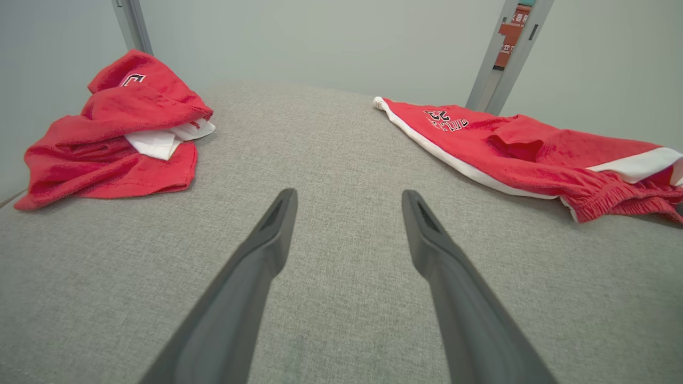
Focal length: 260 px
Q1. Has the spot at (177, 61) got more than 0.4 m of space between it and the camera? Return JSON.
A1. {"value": true}

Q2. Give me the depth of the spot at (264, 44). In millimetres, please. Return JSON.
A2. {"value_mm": 713}

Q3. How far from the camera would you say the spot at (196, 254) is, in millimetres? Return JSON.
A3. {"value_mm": 192}

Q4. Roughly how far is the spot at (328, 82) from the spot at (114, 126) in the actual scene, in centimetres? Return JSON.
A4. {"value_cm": 60}

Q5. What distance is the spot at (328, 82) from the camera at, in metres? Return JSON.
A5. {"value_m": 0.75}

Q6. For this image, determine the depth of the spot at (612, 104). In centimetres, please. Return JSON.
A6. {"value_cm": 65}

